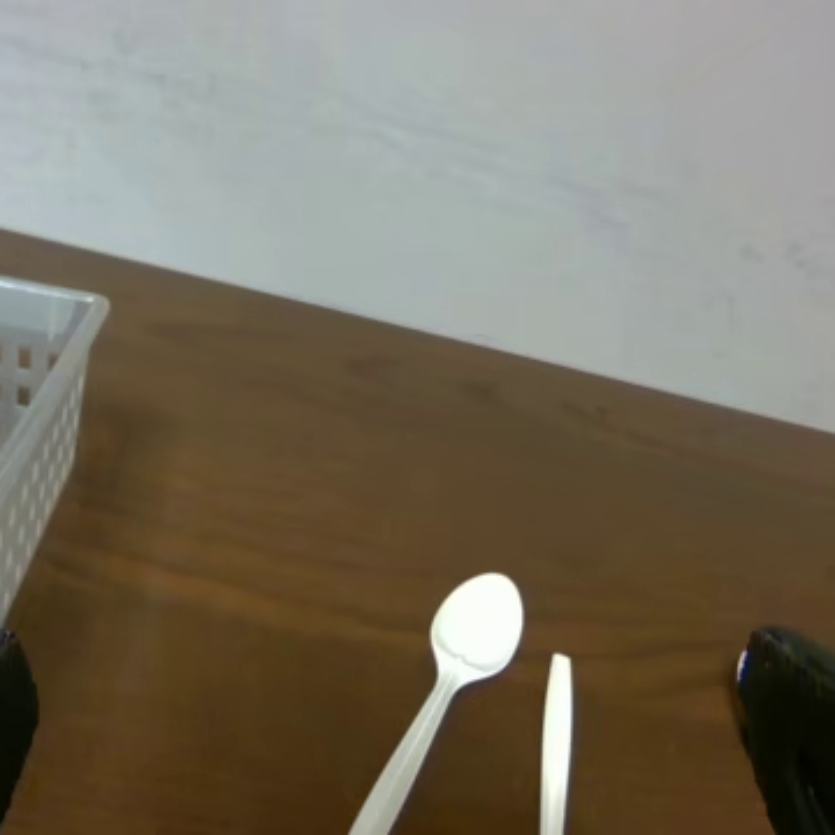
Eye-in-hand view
Q: How much left-right adjustment before the fingers are lined up with the spoon at x=478, y=618?
A: right by 4.8 centimetres
Q: What's the approach distance from the fingertips to the spoon at x=478, y=618?
A: about 20.2 centimetres
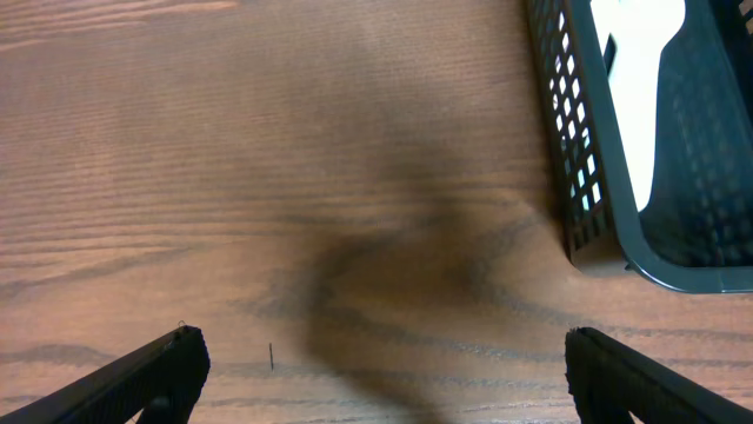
Q: How much left-right adjustment before the fingers are lined up with the white spoon at x=647, y=25?
A: right by 16.4 centimetres
Q: What's the approach distance from the fingertips to the white spoon at x=647, y=25?
A: about 18.7 centimetres
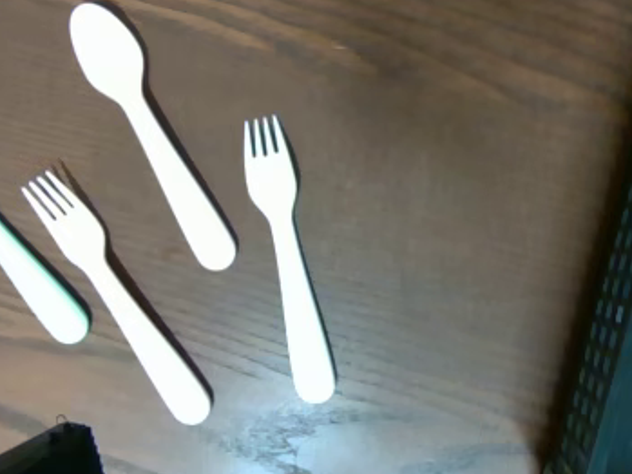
Q: How much left-right adjustment before the fingers are lined up with the white spoon at x=109, y=51?
A: left by 14.0 centimetres
Q: What's the approach distance from the fingertips to the white plastic fork at x=73, y=223?
A: about 22.9 centimetres
